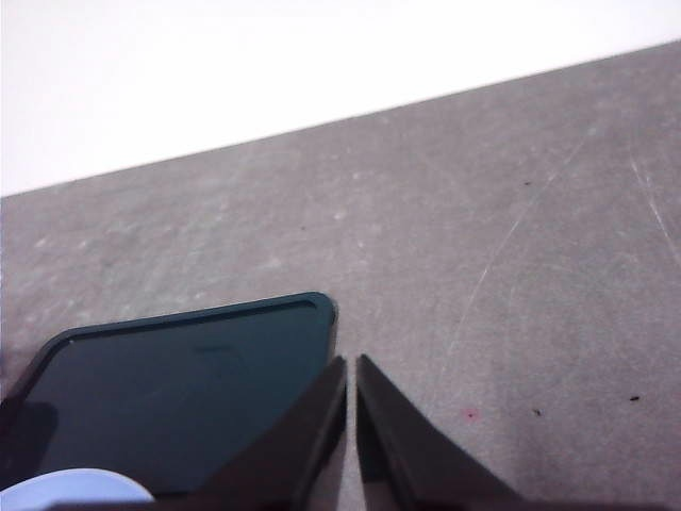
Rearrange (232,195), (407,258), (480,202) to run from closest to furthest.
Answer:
1. (407,258)
2. (480,202)
3. (232,195)

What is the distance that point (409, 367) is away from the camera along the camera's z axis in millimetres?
321

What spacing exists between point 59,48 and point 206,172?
26.2 centimetres

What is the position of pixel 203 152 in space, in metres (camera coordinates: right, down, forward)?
(-0.226, -0.157, 0.745)

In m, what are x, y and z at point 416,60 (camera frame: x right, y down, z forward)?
(0.090, -0.262, 0.652)

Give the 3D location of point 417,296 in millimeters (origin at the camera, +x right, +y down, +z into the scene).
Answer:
(53, 33, 374)

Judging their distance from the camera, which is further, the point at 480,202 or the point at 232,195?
the point at 232,195

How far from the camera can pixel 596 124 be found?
1.695 ft

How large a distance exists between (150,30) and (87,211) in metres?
0.26

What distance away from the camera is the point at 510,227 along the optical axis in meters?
0.41

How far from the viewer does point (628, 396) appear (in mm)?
269

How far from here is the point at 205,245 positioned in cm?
51.6

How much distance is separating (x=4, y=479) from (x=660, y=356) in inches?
16.75

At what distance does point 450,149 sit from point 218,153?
1.178ft

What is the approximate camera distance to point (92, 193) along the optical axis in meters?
0.72

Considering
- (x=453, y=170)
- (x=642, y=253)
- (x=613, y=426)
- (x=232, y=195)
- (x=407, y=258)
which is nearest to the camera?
(x=613, y=426)

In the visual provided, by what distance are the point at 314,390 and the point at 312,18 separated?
0.62 meters

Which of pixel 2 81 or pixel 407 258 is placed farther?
pixel 2 81

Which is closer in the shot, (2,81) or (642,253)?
(642,253)

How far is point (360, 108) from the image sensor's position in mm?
696

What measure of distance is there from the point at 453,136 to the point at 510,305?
29.3cm

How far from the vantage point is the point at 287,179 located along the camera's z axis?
59.7 centimetres

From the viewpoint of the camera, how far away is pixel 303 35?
640 millimetres
